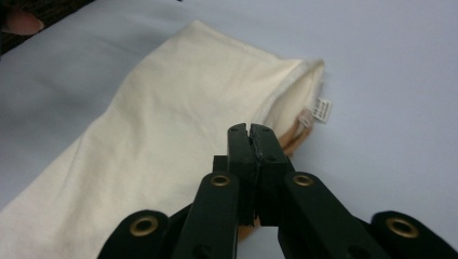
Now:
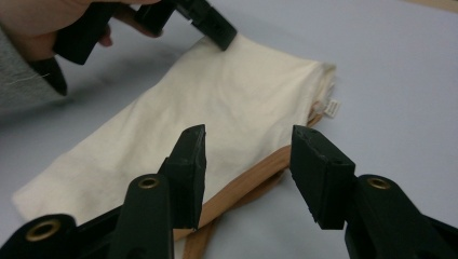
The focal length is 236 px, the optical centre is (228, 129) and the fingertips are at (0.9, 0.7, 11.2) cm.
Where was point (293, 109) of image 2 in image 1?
[276, 118]
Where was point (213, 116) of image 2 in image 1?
[178, 138]
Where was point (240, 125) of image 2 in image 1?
[212, 145]
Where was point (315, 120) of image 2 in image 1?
[304, 134]
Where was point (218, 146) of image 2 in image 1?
[187, 181]
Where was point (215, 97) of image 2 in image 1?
[179, 112]
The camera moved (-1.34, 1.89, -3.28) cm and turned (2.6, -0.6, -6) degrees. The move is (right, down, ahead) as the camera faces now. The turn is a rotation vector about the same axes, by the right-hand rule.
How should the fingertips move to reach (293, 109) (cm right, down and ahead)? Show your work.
Match in image 1: (276, 118)
Lens distortion: small
Without the rotation = (276, 118) rotated by (-2.6, 0.6, 6) degrees = (279, 134)
Parallax in y = 134 - 109 = 25 px
Pixels from centre = 134 - 129 = 5 px
Depth = (focal length * move down - pixels from centre * move ahead) / parallax = (236 * 1.89 - 5 * (-3.28)) / 25 = (446.04 - (-16.4)) / 25 = 462.44 / 25 = 18.5 cm
Right of the camera = (x - centre x) * depth / focal length = (293 - 228) * 18.5 / 236 = 5.1 cm
Down from the camera = (y - centre y) * depth / focal length = (109 - 129) * 18.5 / 236 = -1.6 cm
From the fingertips = (right, down, depth) - fingertips = (5.1, -1.6, 18.5) - (0.9, 0.7, 11.2) = (4.2, -2.3, 7.3) cm
If I closed now, would that point be between the fingertips? no
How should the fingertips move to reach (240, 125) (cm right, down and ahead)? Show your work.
Match in image 1: (212, 145)
Lens distortion: small
Without the rotation = (212, 145) rotated by (-2.6, 0.6, 6) degrees = (212, 154)
Parallax in y = 154 - 125 = 29 px
Pixels from centre = 154 - 129 = 25 px
Depth = (focal length * move down - pixels from centre * move ahead) / parallax = (236 * 1.89 - 25 * (-3.28)) / 29 = (446.04 - (-82)) / 29 = 528.04 / 29 = 18.2 cm
Right of the camera = (x - centre x) * depth / focal length = (240 - 228) * 18.2 / 236 = 0.9 cm
Down from the camera = (y - centre y) * depth / focal length = (125 - 129) * 18.2 / 236 = -0.3 cm
From the fingertips = (right, down, depth) - fingertips = (0.9, -0.3, 18.2) - (0.9, 0.7, 11.2) = (0.0, -1.0, 7.0) cm
If I closed now, would that point be between the fingertips? no
